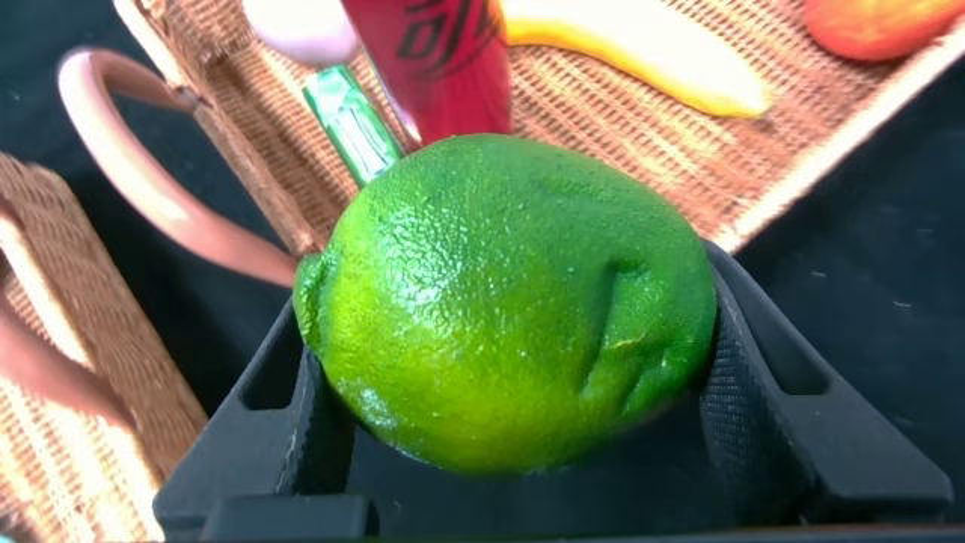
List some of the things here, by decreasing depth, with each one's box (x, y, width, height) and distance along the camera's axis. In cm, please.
green shiny packet: [303, 65, 101, 124]; 24.4 cm
wicker basket: [115, 0, 850, 253]; 24.3 cm
yellow banana: [501, 0, 271, 118]; 24.3 cm
red can: [342, 0, 169, 146]; 16.3 cm

